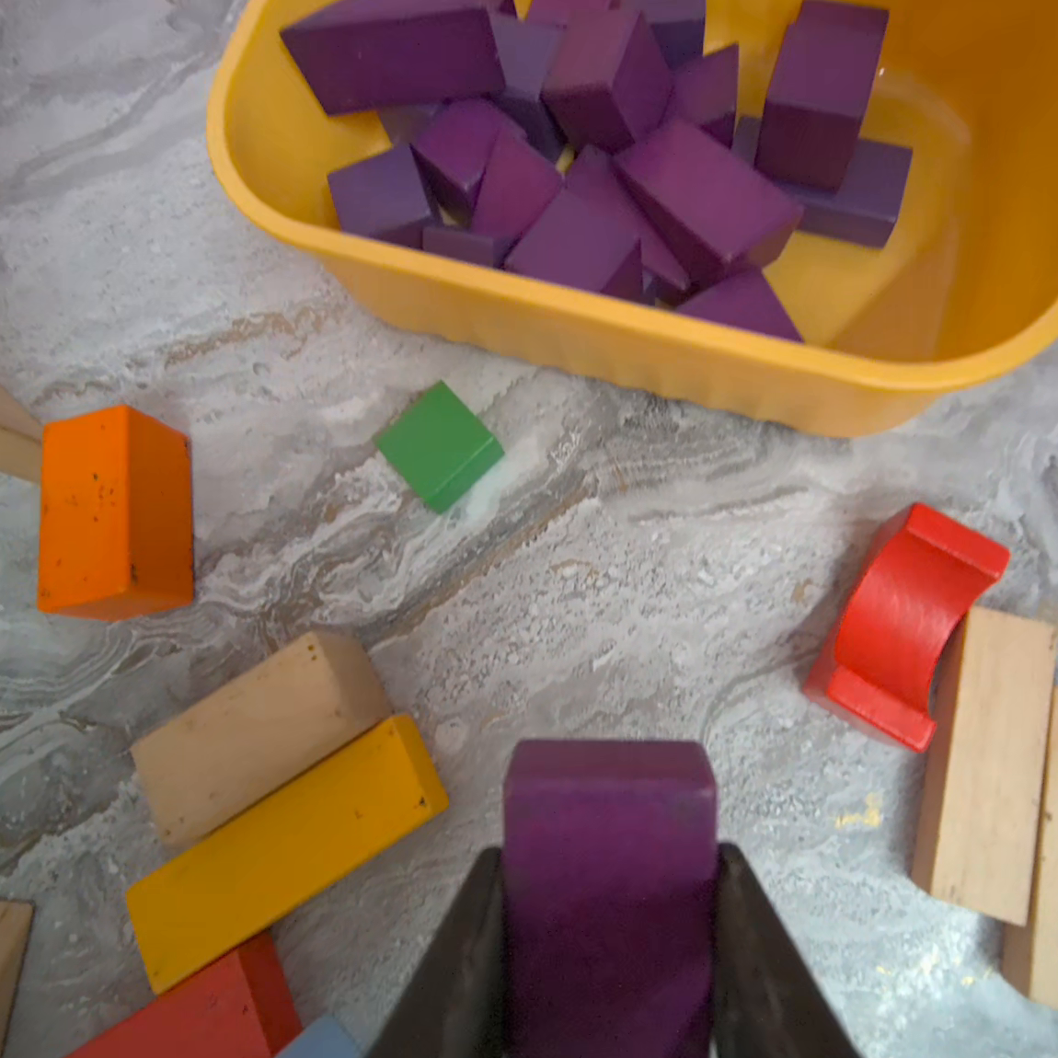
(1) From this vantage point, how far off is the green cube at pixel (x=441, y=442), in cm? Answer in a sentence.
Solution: From the viewpoint of this photo, the green cube at pixel (x=441, y=442) is 20.4 centimetres away.
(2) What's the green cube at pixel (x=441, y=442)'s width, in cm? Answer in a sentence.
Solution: The real width of the green cube at pixel (x=441, y=442) is roughly 3.2 centimetres.
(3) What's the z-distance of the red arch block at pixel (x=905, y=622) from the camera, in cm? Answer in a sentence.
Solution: The red arch block at pixel (x=905, y=622) has a depth from the camera of 17.6 centimetres.
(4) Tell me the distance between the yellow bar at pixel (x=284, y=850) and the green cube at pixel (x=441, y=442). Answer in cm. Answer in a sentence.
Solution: The distance separating the yellow bar at pixel (x=284, y=850) and the green cube at pixel (x=441, y=442) is roughly 12.2 centimetres.
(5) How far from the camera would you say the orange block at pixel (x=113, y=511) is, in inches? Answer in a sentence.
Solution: Looking through the camera, the orange block at pixel (x=113, y=511) is about 7.6 inches away.
